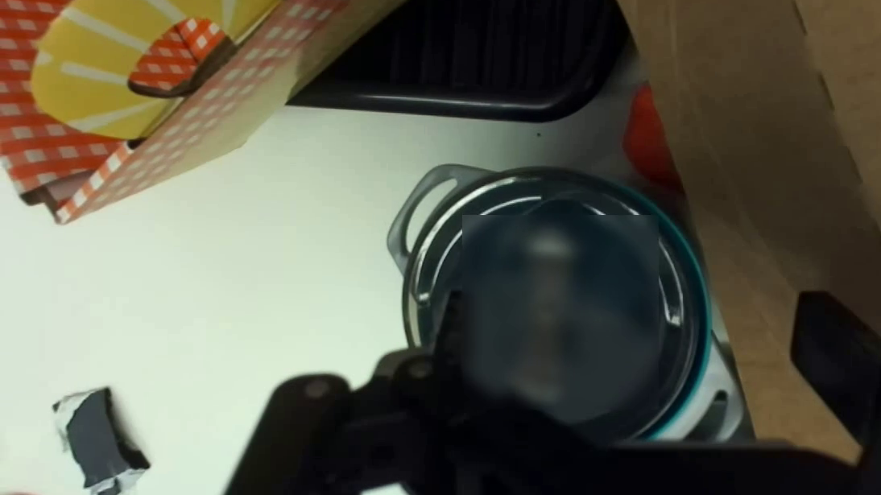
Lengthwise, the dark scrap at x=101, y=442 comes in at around 74 millimeters.
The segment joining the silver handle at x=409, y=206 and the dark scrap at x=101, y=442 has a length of 314 millimeters.
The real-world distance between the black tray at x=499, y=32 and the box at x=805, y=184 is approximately 167 millimeters.
